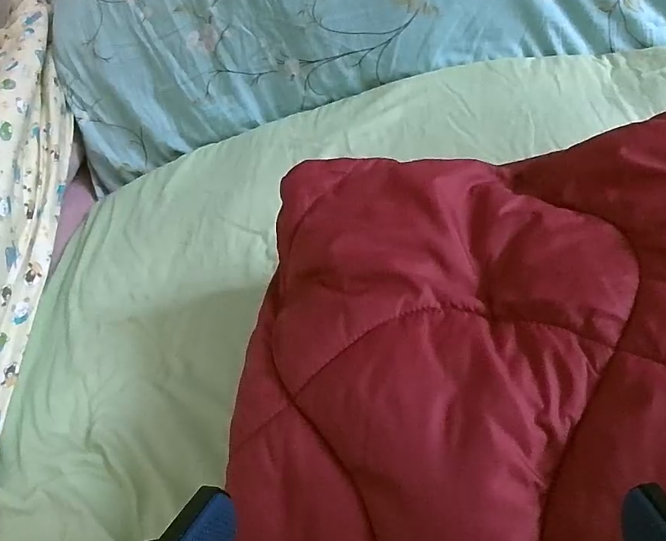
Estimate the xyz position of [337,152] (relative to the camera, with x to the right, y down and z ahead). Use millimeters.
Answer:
(2, -133, 525)

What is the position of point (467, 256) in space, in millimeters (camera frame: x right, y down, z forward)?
(67, -8, 232)

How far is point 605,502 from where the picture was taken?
12.2 cm

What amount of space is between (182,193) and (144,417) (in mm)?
326

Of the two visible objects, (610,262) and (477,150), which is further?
(477,150)

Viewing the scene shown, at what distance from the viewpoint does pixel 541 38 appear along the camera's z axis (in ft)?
1.677

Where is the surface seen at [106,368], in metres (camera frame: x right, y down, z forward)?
(-0.233, 0.087, 0.434)

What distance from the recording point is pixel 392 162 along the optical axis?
0.954 ft

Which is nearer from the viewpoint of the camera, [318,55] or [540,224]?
[540,224]

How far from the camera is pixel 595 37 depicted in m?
0.492

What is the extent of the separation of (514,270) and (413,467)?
105 mm

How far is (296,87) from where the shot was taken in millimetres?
611

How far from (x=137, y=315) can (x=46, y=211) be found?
0.245 m

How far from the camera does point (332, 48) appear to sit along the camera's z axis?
561 mm

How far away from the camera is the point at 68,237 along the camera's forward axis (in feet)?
2.186

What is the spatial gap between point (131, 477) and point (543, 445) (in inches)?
12.32

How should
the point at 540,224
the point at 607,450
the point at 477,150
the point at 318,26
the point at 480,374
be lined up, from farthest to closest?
the point at 318,26, the point at 477,150, the point at 540,224, the point at 480,374, the point at 607,450

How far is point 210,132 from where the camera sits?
66.9 centimetres

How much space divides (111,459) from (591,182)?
16.01 inches

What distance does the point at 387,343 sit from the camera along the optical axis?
0.202 metres

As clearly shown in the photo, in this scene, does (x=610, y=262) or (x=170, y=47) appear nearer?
(x=610, y=262)

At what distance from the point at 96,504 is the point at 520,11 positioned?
0.670 meters

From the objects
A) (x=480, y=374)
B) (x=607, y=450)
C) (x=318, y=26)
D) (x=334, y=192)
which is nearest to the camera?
(x=607, y=450)
